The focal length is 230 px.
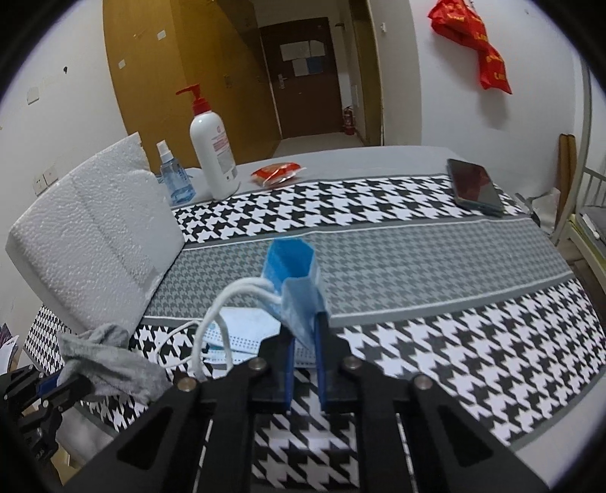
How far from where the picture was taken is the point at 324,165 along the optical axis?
0.39m

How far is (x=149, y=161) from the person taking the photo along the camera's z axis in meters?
1.28

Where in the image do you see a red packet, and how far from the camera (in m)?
[278,173], 0.344 m

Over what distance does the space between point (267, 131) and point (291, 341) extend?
123.53 inches

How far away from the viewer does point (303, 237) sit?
249 millimetres

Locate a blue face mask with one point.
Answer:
(291, 273)

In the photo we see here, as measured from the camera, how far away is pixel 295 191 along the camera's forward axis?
0.33 m

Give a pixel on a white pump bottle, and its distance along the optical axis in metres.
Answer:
(213, 151), 0.307 metres

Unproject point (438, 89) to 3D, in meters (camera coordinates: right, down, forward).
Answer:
(0.704, -0.879, 0.815)

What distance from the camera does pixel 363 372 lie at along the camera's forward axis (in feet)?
0.24

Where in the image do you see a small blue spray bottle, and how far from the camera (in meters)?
(172, 178), 0.366 meters

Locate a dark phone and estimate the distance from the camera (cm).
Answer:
(475,187), 25.7 cm

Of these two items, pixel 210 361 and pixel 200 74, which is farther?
pixel 200 74

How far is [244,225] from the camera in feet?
0.95

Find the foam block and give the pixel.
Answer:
(95, 243)

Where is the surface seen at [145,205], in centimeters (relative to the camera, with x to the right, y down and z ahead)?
(-17.3, -5.7, 20.6)

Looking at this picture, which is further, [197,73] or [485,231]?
[197,73]

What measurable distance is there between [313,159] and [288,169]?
0.334 ft

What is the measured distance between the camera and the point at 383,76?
1335 mm

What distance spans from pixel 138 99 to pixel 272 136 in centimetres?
218.6

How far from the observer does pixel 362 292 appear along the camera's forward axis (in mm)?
184

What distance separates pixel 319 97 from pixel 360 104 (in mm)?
914

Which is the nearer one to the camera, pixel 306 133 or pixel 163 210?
pixel 163 210
